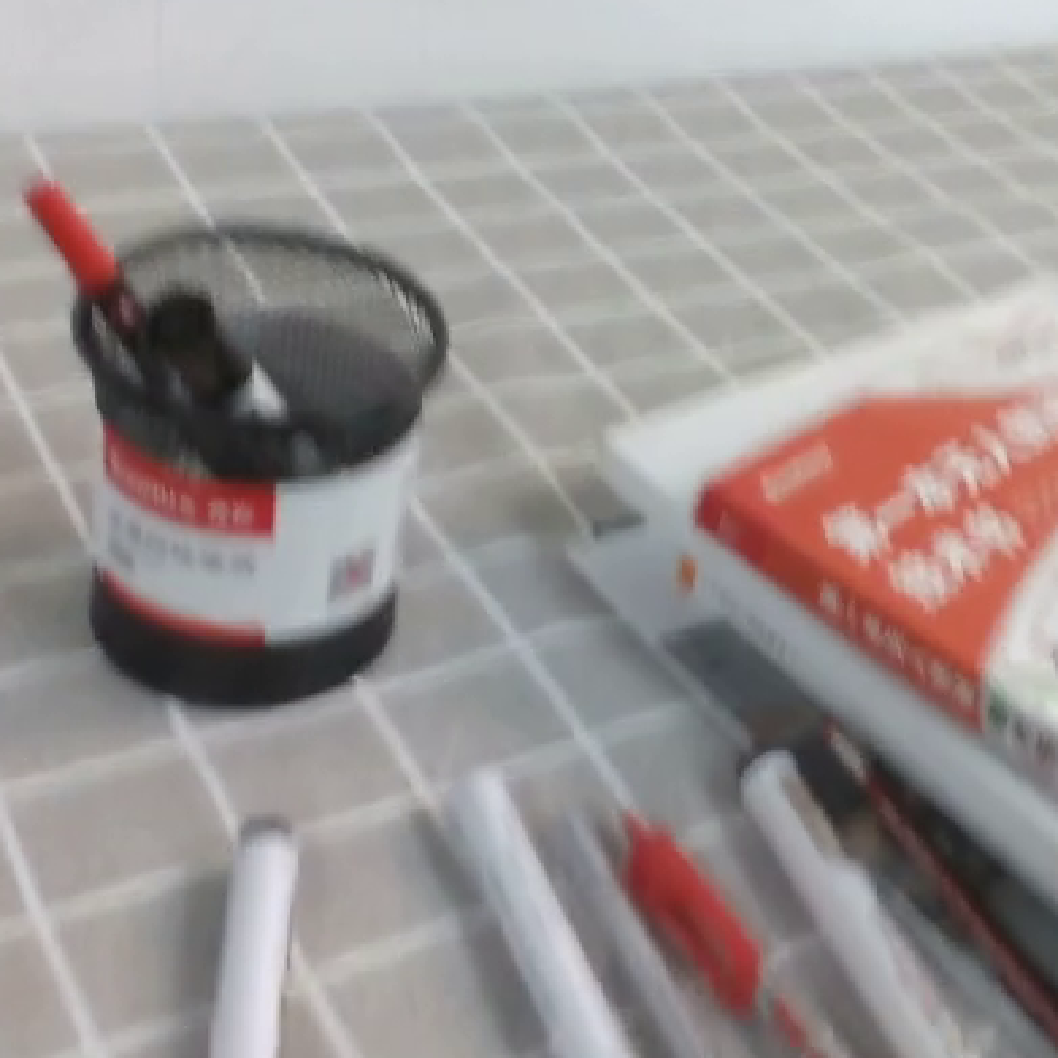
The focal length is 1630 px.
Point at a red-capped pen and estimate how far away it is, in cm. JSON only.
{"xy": [667, 886], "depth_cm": 39.3}
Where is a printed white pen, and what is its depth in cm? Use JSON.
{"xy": [266, 867], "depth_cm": 38.5}
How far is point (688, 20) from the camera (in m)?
0.82
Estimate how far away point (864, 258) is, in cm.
69.5
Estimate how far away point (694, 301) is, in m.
0.65
